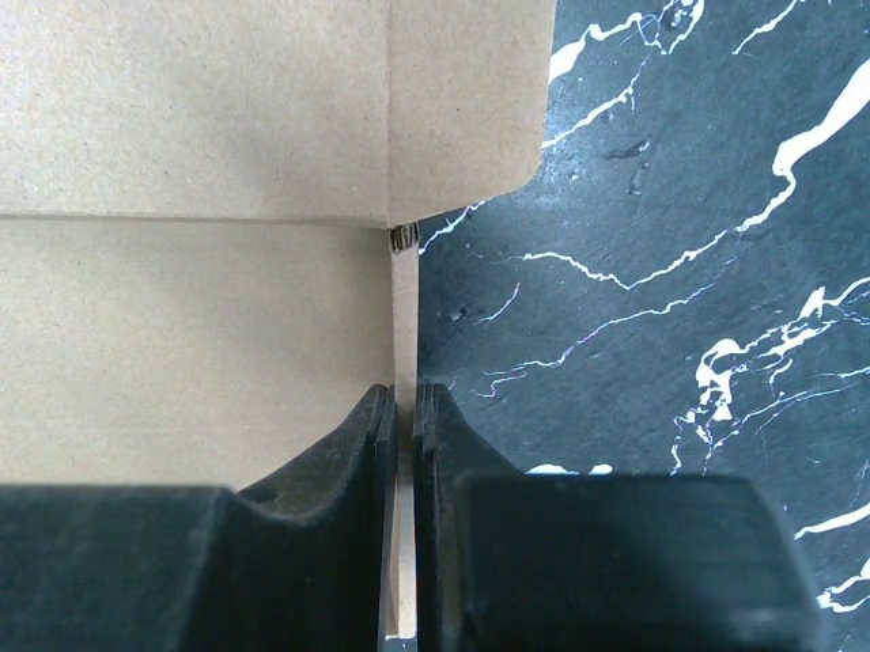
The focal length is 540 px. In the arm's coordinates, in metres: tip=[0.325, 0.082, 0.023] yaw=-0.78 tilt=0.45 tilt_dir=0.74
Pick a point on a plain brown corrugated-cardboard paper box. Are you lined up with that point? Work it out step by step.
Plain brown corrugated-cardboard paper box: at (204, 309)
Where the gripper would land: (406, 371)
Offset right in the picture ≈ -0.052 m
Offset up in the picture ≈ 0.024 m
Picture right, in the arm's axes = (cos(yaw), sin(yaw)) = (cos(-0.78), sin(-0.78)) = (0.711, -0.703)
Picture up, in the arm's axes = (-sin(yaw), cos(yaw)) = (0.703, 0.711)
Move = offset right × picture right + offset up × picture up = -0.052 × (0.711, -0.703) + 0.024 × (0.703, 0.711) = (-0.020, 0.054) m
Goal = tip + move = (0.325, 0.082) + (-0.020, 0.054) = (0.305, 0.136) m
Distance to move = √((-0.020)² + 0.054²) = 0.058 m
Lined up (within 0.02 m)? 0.058 ≥ 0.02, so no
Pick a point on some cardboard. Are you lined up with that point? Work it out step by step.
Cardboard: at (360, 112)
Where the gripper would land: (406, 371)
Offset right in the picture ≈ -0.008 m
Offset up in the picture ≈ 0.074 m
Picture right, in the arm's axes = (cos(yaw), sin(yaw)) = (cos(-0.78), sin(-0.78)) = (0.711, -0.703)
Picture up, in the arm's axes = (-sin(yaw), cos(yaw)) = (0.703, 0.711)
Move = offset right × picture right + offset up × picture up = -0.008 × (0.711, -0.703) + 0.074 × (0.703, 0.711) = (0.046, 0.058) m
Goal = tip + move = (0.325, 0.082) + (0.046, 0.058) = (0.371, 0.140) m
Distance to move = √(0.046² + 0.058²) = 0.074 m
Lined up (within 0.02 m)? 0.074 ≥ 0.02, so no
